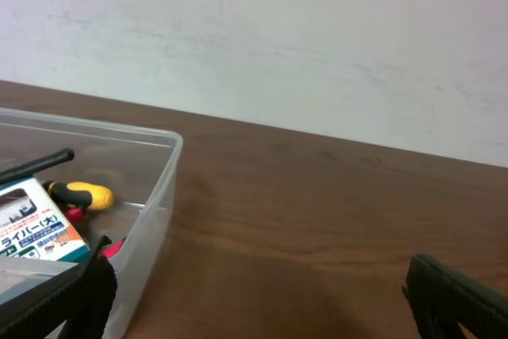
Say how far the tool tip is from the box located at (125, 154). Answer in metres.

0.284 metres

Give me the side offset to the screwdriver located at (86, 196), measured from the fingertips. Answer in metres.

Left 0.172 metres

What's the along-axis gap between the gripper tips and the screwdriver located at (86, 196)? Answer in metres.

0.189 metres

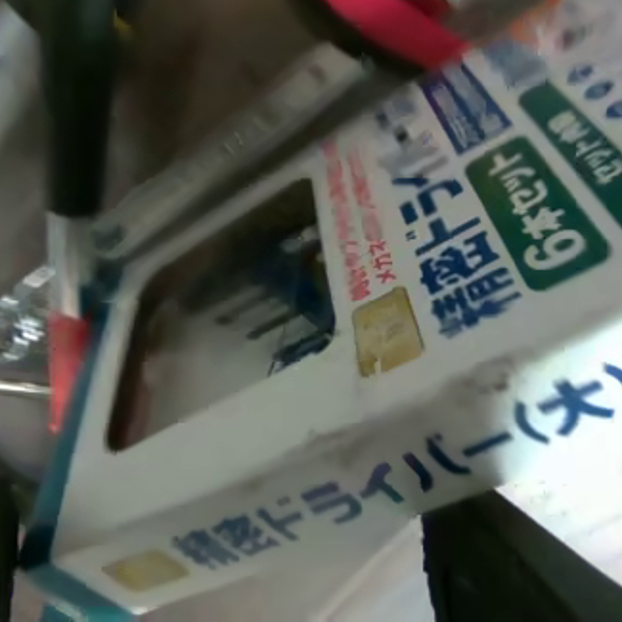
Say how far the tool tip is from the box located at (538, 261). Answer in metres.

0.056 metres

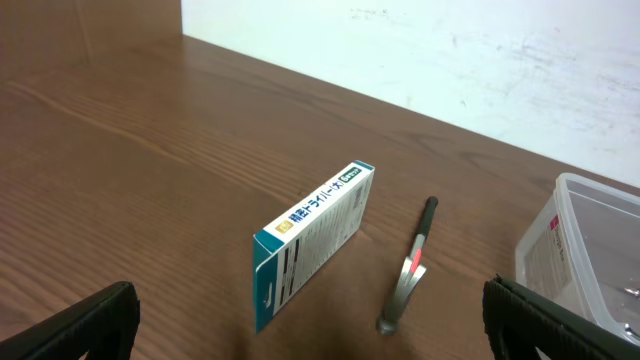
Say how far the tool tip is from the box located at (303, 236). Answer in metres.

0.131 metres

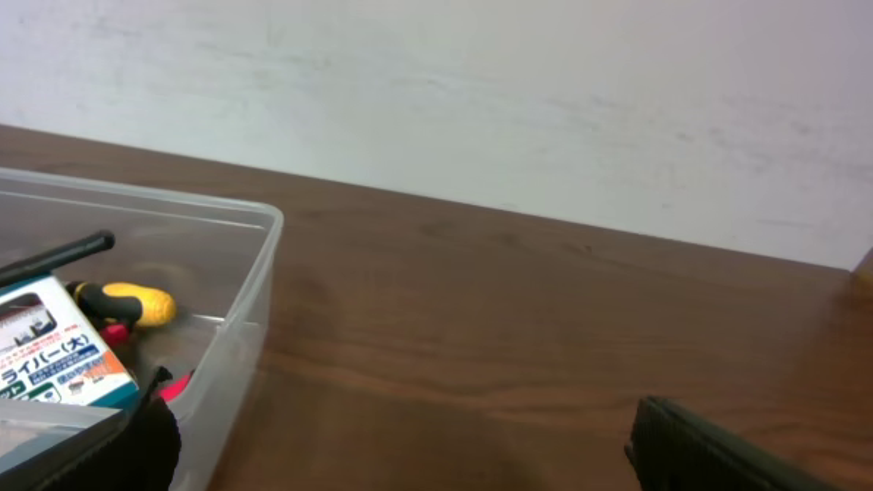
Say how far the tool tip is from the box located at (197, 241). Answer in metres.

0.282 metres

